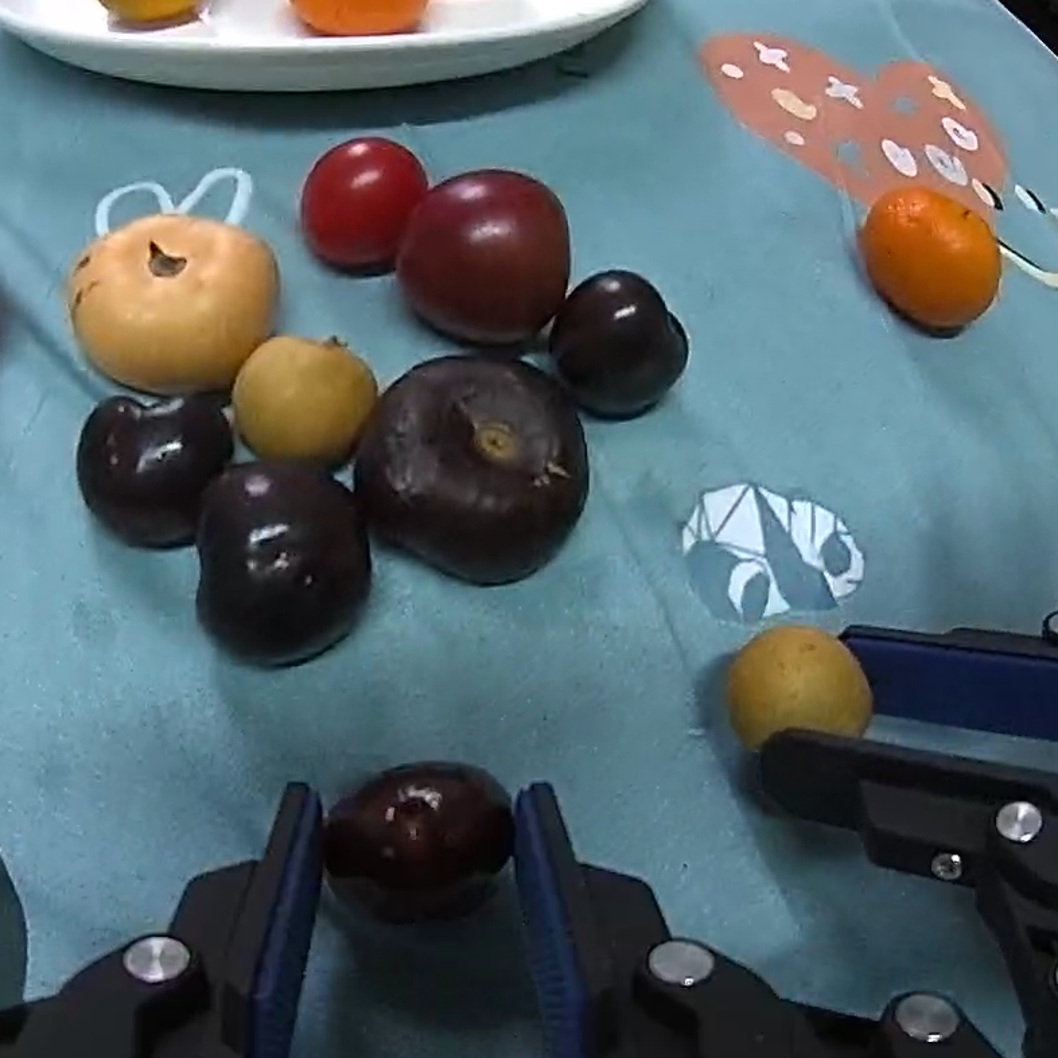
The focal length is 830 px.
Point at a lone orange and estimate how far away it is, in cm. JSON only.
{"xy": [930, 260], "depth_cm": 18.3}
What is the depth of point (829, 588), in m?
0.169
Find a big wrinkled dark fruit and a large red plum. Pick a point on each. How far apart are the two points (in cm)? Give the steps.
Big wrinkled dark fruit: pixel (473, 469), depth ≈ 14.9 cm
Large red plum: pixel (486, 253), depth ≈ 16.0 cm
Offset in the image plane ≈ 4.7 cm
Depth offset = 16.0 − 14.9 = 1.1 cm
Straight-line distance = √(offset in the image plane² + depth offset²) = √(4.7² + 1.1²) = 4.8 cm
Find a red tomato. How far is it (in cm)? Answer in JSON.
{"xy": [365, 202], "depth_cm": 17.3}
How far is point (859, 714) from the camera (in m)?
0.131
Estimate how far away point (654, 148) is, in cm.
21.6
